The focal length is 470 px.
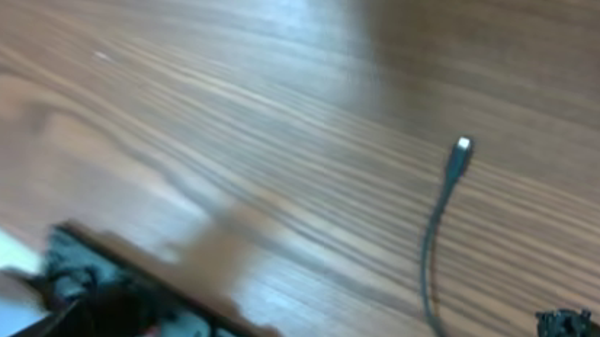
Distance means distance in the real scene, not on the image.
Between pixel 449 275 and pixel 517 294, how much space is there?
51 mm

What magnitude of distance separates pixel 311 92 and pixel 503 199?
0.179 m

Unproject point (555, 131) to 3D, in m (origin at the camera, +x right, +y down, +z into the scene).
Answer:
(0.183, -0.026, 0.327)

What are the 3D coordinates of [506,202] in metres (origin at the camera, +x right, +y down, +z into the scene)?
(0.154, 0.025, 0.345)

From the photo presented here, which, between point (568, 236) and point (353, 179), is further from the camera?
point (353, 179)

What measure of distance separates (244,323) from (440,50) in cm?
30.3

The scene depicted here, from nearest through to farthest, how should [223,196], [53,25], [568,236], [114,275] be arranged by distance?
[568,236] < [223,196] < [114,275] < [53,25]

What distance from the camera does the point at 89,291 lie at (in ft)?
1.613

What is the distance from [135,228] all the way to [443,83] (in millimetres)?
348

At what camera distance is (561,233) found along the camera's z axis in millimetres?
329

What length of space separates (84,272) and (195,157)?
0.575 feet

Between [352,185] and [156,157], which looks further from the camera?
[156,157]

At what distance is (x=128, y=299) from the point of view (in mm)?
458

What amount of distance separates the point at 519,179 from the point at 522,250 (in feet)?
0.173

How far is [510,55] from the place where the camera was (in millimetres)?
337

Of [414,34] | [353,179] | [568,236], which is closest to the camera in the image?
[568,236]

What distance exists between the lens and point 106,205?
0.527 meters

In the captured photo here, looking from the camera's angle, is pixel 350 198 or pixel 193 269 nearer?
pixel 350 198

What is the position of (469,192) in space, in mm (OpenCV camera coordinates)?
(130, 18, 356)

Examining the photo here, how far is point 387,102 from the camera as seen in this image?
0.381m

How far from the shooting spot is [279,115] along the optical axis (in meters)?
0.424

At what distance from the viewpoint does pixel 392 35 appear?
37.5 cm

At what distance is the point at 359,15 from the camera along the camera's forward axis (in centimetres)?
38.7
